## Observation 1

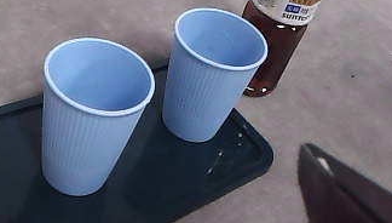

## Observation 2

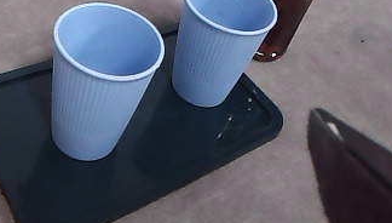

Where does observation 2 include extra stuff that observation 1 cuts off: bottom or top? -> Bottom
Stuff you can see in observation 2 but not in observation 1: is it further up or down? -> Down
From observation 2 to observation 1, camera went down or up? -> Up
